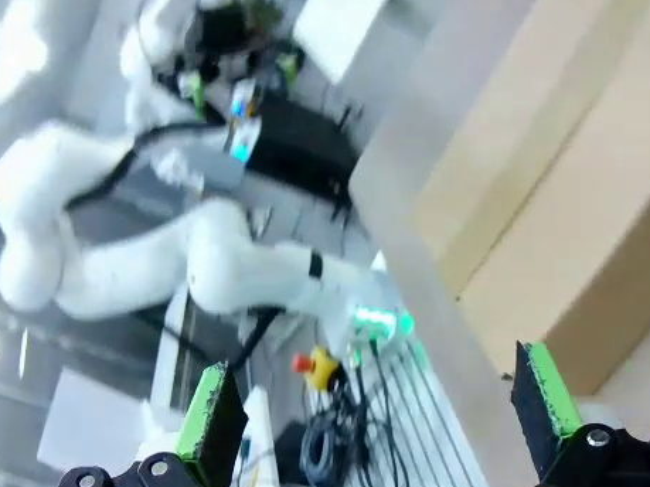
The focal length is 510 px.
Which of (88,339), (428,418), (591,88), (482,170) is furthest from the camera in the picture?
(88,339)

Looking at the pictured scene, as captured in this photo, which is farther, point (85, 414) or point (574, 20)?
point (85, 414)

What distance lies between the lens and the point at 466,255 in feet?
1.432

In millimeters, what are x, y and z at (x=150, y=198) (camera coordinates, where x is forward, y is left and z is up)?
(4529, 1583, 403)

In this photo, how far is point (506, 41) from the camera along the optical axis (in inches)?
25.87

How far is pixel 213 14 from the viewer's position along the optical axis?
21.16 inches

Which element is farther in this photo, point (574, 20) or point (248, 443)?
point (248, 443)

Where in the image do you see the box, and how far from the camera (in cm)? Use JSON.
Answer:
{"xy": [609, 152], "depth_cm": 32.1}

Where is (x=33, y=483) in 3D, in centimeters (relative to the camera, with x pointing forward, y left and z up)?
(251.7, 175.1, -141.0)

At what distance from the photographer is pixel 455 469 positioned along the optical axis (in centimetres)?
68.9

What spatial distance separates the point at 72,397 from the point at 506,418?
1060 millimetres

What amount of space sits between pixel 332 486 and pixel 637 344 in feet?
2.390

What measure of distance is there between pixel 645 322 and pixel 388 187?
0.544 metres

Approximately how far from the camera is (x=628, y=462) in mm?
91

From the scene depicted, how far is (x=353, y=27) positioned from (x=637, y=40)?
132.6 cm

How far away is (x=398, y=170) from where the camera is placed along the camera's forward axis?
2.746 feet

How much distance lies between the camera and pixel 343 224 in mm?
3025

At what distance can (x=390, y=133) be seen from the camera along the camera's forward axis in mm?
905
